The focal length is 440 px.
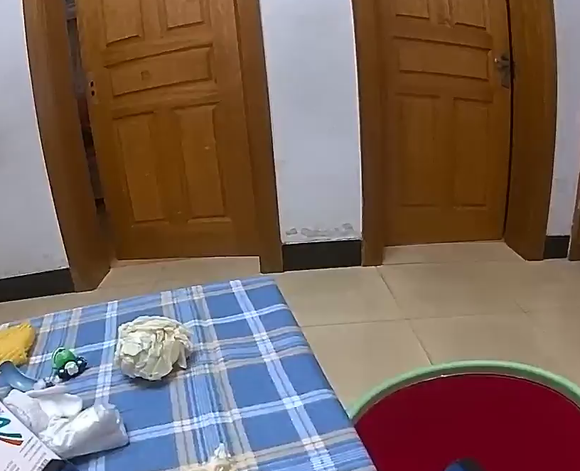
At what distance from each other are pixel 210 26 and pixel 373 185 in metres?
1.000

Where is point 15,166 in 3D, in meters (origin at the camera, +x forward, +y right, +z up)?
(1.675, -1.200, 0.376)

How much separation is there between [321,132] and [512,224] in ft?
3.793

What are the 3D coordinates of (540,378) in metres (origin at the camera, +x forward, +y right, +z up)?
(0.337, 0.233, -0.116)

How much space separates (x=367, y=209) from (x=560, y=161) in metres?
1.028

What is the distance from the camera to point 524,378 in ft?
1.151

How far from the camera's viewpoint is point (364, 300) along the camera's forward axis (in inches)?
64.36

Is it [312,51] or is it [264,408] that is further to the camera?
[312,51]

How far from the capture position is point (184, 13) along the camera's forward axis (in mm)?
1768

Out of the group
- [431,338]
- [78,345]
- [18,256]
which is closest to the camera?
[78,345]

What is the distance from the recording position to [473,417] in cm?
38.2

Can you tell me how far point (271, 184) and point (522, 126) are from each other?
129.8 cm

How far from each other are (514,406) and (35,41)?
6.536ft

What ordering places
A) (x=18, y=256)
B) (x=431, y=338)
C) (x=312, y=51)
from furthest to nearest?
1. (x=18, y=256)
2. (x=312, y=51)
3. (x=431, y=338)

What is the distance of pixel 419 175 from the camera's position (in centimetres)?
206.8

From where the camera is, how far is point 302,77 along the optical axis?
1.671m

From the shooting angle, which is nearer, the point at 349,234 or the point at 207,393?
the point at 207,393

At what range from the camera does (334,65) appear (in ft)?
5.451

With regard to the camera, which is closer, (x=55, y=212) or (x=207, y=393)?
(x=207, y=393)

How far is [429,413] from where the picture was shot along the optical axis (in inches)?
15.15

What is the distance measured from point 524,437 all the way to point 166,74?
1.956 meters

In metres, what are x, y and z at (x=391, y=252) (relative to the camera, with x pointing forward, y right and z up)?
(2.085, 0.493, -0.071)

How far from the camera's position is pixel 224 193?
80.02 inches
